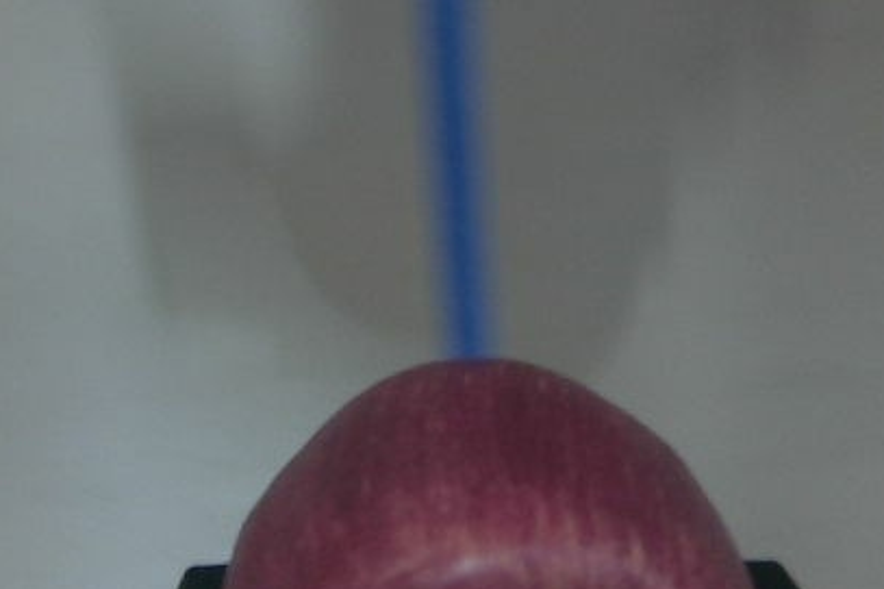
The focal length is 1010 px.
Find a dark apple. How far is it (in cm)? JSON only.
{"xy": [485, 572], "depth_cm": 12.2}
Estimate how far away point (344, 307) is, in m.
0.220
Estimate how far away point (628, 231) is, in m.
0.220
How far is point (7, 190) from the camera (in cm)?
20.8
